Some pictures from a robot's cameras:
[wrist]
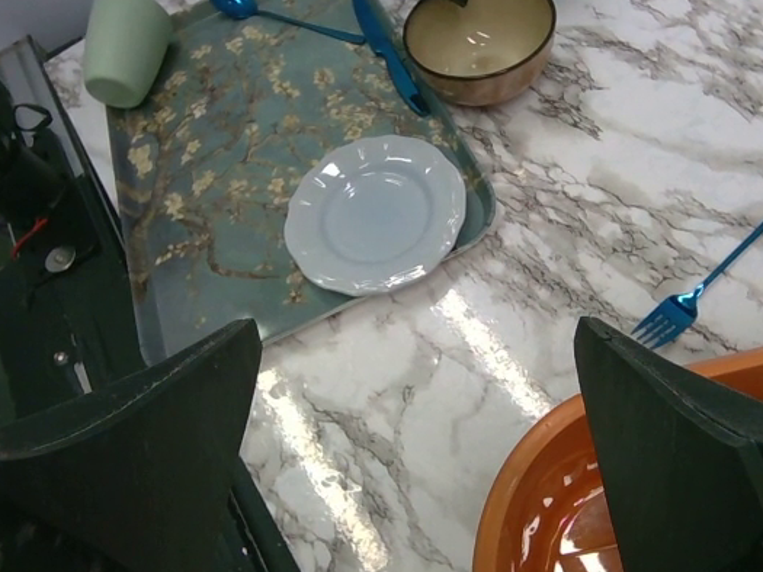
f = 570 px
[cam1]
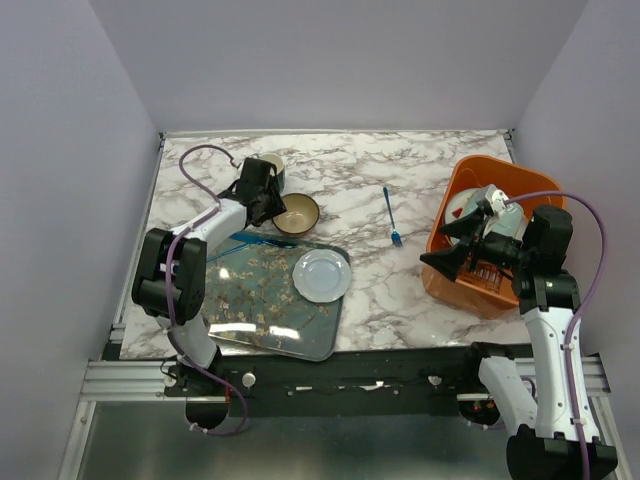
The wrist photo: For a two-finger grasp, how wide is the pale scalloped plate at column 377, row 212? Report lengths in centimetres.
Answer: Approx. 14.8 centimetres
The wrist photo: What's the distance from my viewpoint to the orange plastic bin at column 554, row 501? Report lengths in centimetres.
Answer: Approx. 32.1 centimetres
